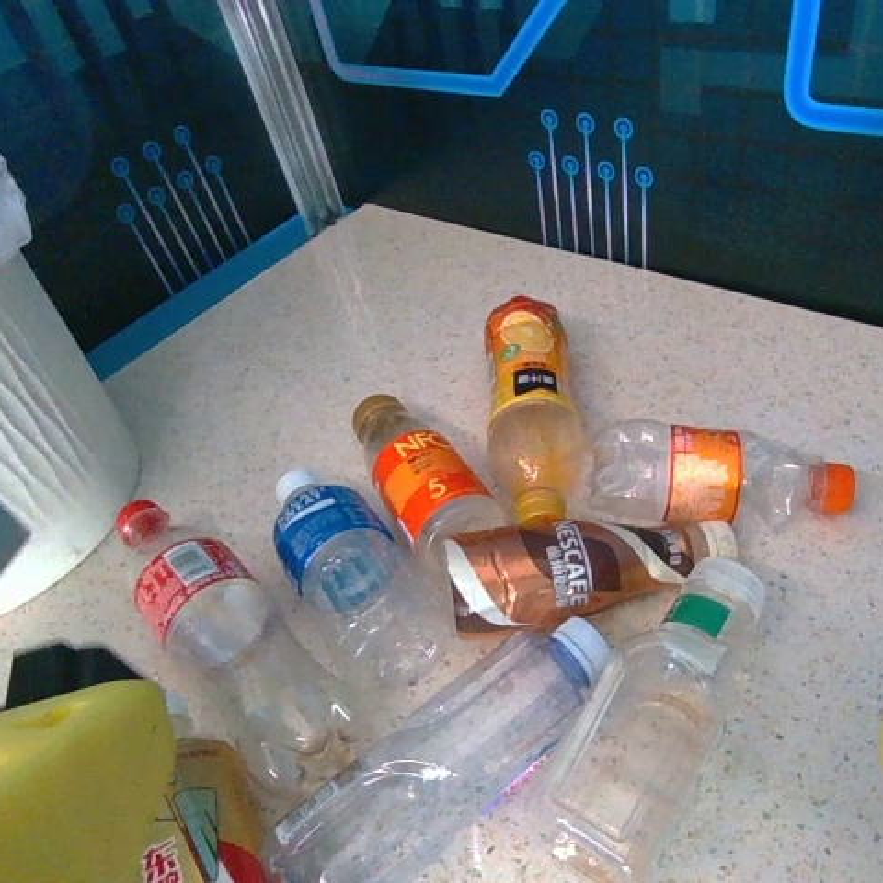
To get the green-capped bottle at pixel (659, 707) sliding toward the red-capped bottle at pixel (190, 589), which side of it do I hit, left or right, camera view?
Right
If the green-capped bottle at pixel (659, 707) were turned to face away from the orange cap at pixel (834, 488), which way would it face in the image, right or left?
Left
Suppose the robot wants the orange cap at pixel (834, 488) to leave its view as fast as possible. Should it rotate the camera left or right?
Left
